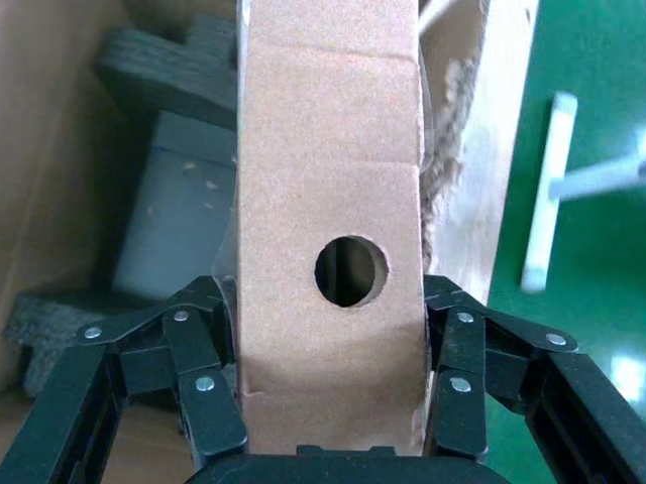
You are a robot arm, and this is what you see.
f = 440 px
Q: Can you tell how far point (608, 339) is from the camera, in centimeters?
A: That's 77.2 centimeters.
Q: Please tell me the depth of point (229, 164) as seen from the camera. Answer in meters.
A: The camera is 0.487 meters from point (229, 164).
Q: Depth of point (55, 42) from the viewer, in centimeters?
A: Looks like 32.8 centimeters.
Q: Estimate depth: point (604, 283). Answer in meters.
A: About 0.784 meters from the camera.
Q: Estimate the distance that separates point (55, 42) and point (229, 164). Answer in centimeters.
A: About 20.1 centimeters apart.
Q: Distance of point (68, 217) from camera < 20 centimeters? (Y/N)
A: N.
